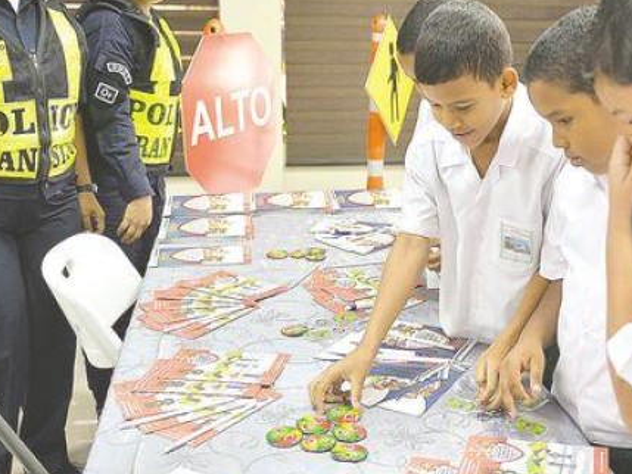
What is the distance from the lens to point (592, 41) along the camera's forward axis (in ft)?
3.35

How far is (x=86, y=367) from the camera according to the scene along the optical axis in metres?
3.01

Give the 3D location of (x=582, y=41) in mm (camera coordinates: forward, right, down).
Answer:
(1259, 415, -305)

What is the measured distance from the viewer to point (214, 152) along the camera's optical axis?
2828 millimetres

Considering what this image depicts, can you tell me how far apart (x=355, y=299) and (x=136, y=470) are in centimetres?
81

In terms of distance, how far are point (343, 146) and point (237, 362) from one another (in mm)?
3403

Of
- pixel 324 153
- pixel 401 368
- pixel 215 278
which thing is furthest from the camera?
pixel 324 153

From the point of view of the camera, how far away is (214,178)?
2.83 meters

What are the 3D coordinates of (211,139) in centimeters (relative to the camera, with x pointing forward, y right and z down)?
(282, -34, -33)

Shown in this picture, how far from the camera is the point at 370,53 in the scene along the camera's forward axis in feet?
15.6

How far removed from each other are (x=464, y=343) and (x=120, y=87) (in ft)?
4.78

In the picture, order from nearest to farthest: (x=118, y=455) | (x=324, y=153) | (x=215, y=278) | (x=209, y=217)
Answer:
(x=118, y=455)
(x=215, y=278)
(x=209, y=217)
(x=324, y=153)

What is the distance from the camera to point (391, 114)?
2.84 metres

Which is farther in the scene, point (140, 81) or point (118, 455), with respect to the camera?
point (140, 81)

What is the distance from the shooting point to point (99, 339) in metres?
2.02

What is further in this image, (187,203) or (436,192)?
(187,203)

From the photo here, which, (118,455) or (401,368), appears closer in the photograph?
(118,455)

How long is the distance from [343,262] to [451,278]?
0.56m

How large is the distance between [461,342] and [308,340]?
326 mm

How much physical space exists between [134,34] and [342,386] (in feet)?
5.38

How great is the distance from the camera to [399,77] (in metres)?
2.86

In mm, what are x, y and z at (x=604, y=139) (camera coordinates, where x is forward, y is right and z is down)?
(1276, 456, -155)

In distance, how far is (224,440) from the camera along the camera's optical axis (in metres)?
1.40
